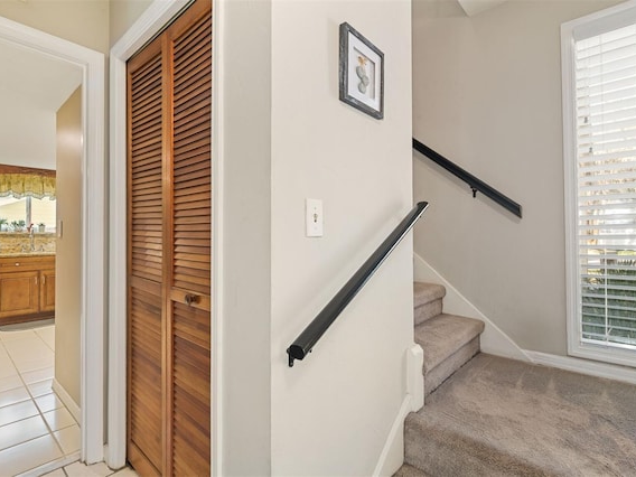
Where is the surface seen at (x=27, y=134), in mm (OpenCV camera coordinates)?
(-3089, -1101, 3464)

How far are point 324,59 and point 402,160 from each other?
568mm

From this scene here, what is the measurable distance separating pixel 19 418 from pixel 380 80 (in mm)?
3027

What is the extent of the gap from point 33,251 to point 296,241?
6214 millimetres

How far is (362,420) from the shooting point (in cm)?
119

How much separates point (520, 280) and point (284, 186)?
1.85m

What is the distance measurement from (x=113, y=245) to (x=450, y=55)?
252cm

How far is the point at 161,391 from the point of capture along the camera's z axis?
56.2 inches

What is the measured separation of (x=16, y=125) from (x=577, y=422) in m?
4.74

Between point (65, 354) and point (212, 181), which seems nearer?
point (212, 181)

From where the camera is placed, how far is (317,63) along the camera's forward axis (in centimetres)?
100

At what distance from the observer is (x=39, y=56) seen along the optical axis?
164 cm

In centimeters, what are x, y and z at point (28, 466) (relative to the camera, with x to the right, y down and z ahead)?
(-155, 122, 174)

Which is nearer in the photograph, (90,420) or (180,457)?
(180,457)

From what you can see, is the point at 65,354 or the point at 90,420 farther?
the point at 65,354

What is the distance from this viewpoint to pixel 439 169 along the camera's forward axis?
95.7 inches

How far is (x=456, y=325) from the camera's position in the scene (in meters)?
2.06

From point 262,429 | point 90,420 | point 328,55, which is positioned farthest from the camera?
point 90,420

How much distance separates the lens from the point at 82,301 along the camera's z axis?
1.73m

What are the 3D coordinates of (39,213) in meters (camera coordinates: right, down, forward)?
(-4.60, -0.42, 5.39)

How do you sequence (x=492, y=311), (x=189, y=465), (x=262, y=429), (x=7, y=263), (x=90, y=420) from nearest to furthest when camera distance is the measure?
(x=262, y=429) < (x=189, y=465) < (x=90, y=420) < (x=492, y=311) < (x=7, y=263)

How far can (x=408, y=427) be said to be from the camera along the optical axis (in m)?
1.39

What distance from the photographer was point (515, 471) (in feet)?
3.82
